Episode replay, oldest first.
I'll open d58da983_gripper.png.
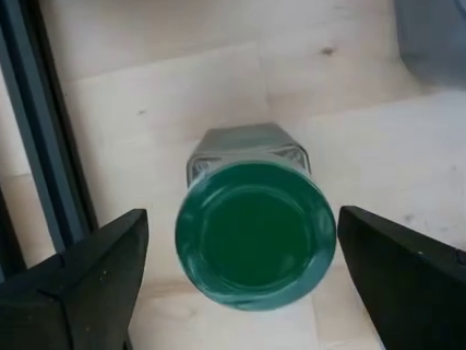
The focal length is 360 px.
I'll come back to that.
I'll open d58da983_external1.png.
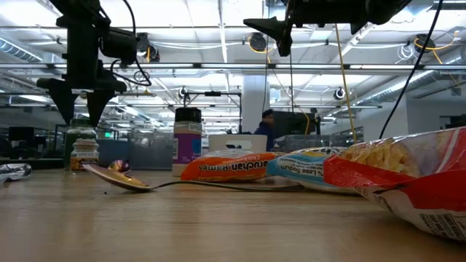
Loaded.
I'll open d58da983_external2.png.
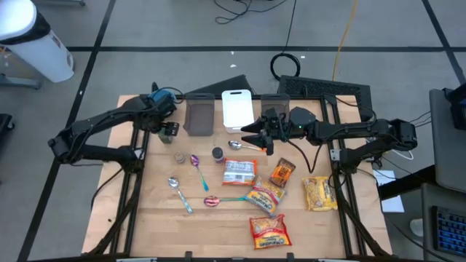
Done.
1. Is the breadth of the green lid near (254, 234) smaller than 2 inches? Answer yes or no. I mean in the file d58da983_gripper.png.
yes
